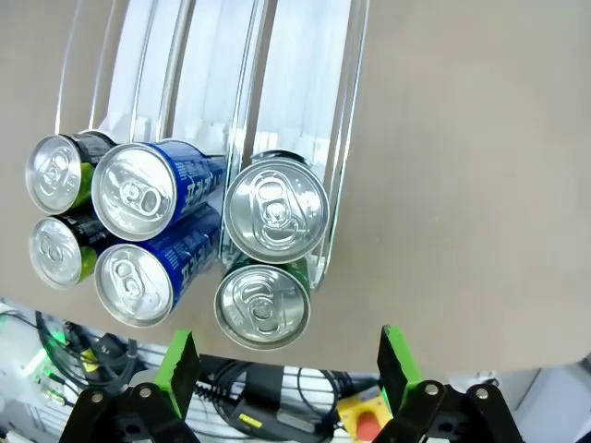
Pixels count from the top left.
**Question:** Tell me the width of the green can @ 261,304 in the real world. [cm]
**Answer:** Roughly 5.1 cm

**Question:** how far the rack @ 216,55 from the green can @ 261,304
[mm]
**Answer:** Roughly 221 mm

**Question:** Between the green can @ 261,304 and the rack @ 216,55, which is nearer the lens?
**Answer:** The green can

